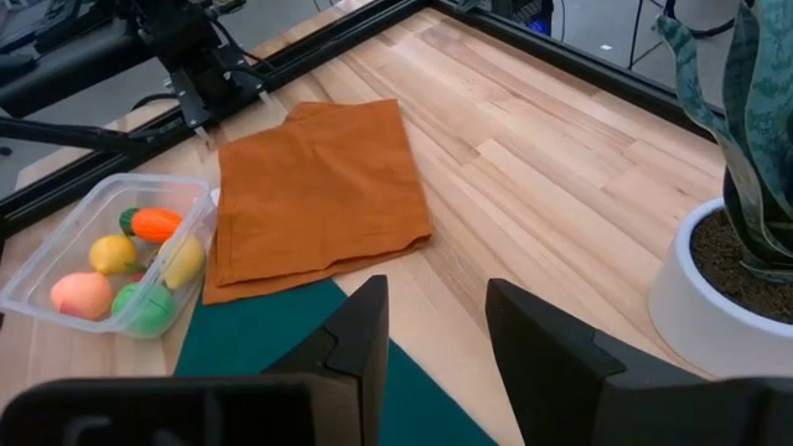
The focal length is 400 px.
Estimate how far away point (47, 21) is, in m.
0.859
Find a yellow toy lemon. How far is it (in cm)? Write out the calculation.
Pixel: (114, 253)
Edges: (113, 236), (113, 274)
Size in the image = 274 - 236 = 38 px
Real size ≈ 4.2 cm
Depth = focal length · real size / size in the image = 400 · 4.2 / 38 = 44.2 cm
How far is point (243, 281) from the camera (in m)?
0.392
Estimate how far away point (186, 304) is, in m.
0.399
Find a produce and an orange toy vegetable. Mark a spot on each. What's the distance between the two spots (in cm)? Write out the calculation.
Produce: at (186, 262), depth ≈ 39.4 cm
Orange toy vegetable: at (150, 223), depth ≈ 44.3 cm
Offset in the image plane ≈ 7.6 cm
Depth offset = 44.3 - 39.4 = 4.9 cm
Distance = √(offset in the image plane² + depth offset²) = √(7.6² + 4.9²) = 9.0 cm
